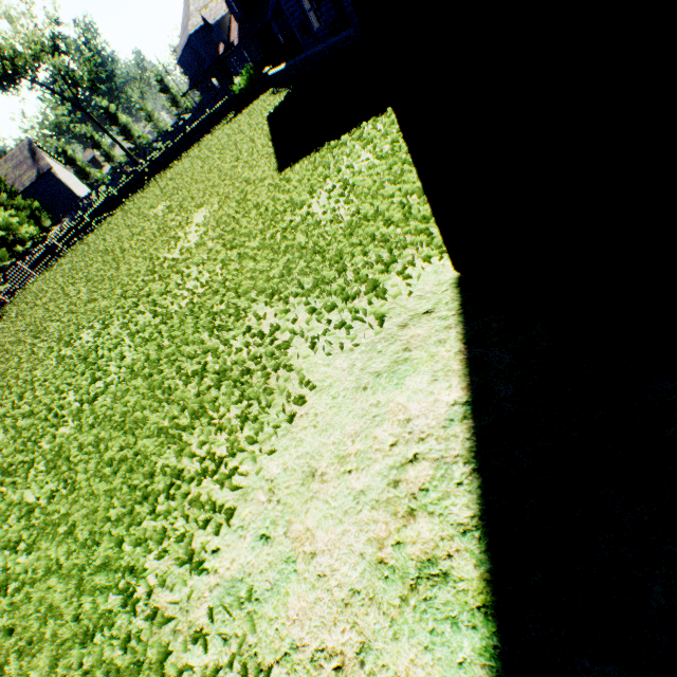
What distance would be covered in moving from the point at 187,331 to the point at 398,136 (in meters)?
4.52

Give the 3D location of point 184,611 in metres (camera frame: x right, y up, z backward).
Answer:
(-1.05, -1.86, -2.30)

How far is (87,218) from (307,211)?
23.3m

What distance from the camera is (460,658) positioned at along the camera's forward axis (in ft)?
4.91

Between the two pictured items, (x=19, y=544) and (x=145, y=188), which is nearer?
(x=19, y=544)

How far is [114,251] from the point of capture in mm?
12727

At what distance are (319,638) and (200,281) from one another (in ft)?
18.2

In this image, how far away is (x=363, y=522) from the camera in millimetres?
2070

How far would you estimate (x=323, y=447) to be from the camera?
8.39ft

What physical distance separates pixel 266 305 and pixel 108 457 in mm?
2546

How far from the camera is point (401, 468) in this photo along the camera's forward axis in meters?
2.16

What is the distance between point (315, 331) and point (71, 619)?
3.09 metres

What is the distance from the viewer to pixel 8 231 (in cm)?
2584

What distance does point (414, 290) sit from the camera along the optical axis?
321cm

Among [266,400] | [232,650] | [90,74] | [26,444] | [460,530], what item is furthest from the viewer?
[90,74]

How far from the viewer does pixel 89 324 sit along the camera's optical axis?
824cm

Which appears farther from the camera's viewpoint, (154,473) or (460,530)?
(154,473)

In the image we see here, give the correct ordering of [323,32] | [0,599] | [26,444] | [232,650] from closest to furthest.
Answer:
[232,650], [0,599], [26,444], [323,32]

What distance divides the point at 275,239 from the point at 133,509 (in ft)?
13.2

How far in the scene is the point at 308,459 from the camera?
8.39ft

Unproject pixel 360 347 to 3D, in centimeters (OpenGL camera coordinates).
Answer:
(19, -8, -302)

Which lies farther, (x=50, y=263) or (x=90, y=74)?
(x=90, y=74)

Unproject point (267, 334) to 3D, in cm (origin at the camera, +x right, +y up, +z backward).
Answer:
(-81, 4, -383)
